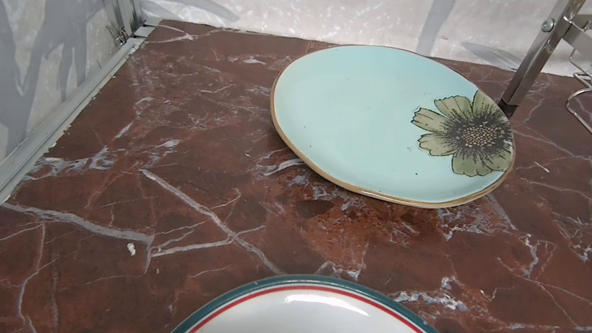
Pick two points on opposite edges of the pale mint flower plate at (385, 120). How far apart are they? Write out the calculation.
Real span ≈ 19.3 cm
Opposite edges: (272, 90), (513, 159)
Span in pixels = √((513 - 272)² + (159 - 90)²) = 251 px
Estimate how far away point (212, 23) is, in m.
0.449
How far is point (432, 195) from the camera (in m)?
0.228
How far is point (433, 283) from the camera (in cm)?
20.4
